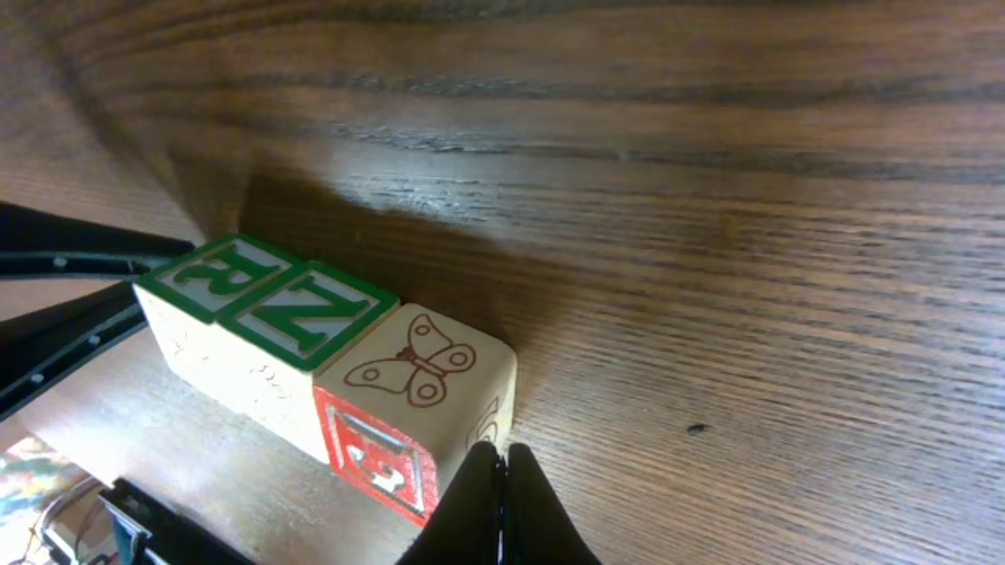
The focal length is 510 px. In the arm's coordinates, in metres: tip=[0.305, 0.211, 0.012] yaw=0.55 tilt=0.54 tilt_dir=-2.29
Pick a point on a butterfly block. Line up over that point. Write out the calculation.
Butterfly block: pixel (413, 397)
Where the gripper would land: (548, 393)
Error right in the image: about -0.019 m
Error up in the image: about 0.008 m
Image right, in the arm's axes = (cos(yaw), sin(yaw)) = (cos(0.55), sin(0.55)) = (0.853, 0.523)
Image up, in the arm's axes = (-sin(yaw), cos(yaw)) = (-0.523, 0.853)
Move = error right * image right + error up * image up = -0.019 * (0.853, 0.523) + 0.008 * (-0.523, 0.853) = (-0.020, -0.003) m
New position = tip + move = (0.305, 0.211) + (-0.020, -0.003) = (0.285, 0.208) m
Distance to move = sqrt((-0.020)^2 + (-0.003)^2) = 0.02022 m
Already lined up (within 0.02 m)? 0.02022 >= 0.02, so no
